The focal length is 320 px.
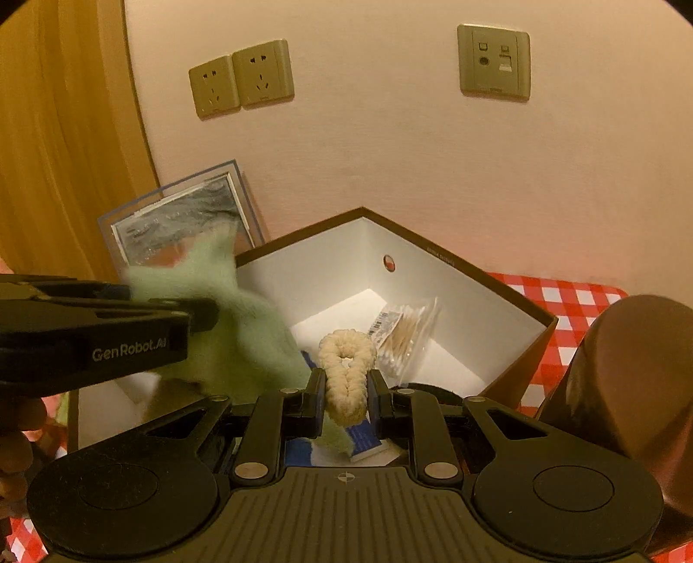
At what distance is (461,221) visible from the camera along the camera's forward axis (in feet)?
1.340

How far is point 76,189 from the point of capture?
34.4cm

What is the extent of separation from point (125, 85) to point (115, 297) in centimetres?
49.0

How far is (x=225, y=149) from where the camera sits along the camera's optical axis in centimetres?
44.1

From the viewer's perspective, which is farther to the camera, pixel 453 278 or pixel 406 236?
pixel 406 236

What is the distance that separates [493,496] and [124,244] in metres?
0.466

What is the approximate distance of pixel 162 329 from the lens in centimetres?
11.4

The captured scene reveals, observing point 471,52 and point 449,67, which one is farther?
point 449,67

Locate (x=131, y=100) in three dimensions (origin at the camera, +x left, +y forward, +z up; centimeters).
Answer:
(37.0, 39.4, 34.5)

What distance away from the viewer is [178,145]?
1.495ft

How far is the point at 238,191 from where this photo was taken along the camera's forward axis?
43.5cm

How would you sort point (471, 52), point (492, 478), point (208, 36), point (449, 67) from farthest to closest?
point (208, 36) → point (449, 67) → point (471, 52) → point (492, 478)

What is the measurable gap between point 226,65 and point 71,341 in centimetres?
44.8

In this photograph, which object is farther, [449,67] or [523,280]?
[523,280]

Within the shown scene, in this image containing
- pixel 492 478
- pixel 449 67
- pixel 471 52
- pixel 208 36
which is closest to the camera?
pixel 492 478

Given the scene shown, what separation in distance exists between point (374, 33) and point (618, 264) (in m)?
0.458

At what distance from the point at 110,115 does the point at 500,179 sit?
59.9cm

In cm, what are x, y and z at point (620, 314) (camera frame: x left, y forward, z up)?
(-10.9, 9.3, -0.6)

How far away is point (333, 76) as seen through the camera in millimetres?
336

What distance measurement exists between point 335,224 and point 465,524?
1.083 ft

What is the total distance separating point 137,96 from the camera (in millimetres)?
404

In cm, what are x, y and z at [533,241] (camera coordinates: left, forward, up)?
(-25.8, 38.8, 7.8)

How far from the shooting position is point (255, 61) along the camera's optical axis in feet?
1.107
